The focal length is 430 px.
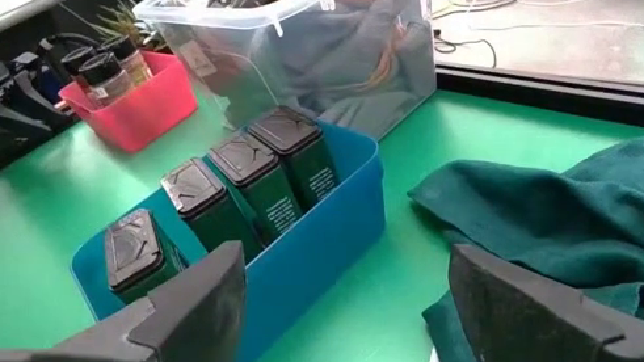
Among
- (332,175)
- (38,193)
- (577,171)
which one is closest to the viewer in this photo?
(577,171)

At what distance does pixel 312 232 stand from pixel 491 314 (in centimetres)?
15.4

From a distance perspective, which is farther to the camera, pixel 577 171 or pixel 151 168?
pixel 151 168

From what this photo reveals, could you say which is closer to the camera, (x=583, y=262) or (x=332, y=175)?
(x=583, y=262)

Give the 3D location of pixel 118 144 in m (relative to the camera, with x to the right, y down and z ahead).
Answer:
(-0.252, -0.045, 0.516)

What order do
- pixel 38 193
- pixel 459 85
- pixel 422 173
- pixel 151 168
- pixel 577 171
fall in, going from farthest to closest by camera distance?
pixel 38 193 > pixel 151 168 > pixel 459 85 > pixel 422 173 > pixel 577 171

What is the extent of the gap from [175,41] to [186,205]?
0.749 ft

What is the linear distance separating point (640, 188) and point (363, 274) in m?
0.15

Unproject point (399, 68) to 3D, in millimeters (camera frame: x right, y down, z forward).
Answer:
(64, -93, 357)

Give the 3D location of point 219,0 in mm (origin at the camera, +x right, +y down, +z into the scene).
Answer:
(-90, -158, 369)

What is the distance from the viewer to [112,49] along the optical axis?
515 mm

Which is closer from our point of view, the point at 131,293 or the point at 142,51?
the point at 131,293

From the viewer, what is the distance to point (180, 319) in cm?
6.6

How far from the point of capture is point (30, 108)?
537 millimetres

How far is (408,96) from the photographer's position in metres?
0.38

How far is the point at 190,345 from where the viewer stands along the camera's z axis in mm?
70

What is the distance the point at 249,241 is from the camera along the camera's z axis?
26.6 cm

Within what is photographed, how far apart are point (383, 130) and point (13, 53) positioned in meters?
0.93

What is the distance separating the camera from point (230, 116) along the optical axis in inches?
17.45

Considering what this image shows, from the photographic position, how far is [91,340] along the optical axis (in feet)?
0.19

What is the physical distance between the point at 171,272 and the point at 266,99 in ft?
0.56

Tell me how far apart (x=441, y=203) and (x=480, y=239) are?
1.39 inches

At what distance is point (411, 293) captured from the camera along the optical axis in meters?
0.25
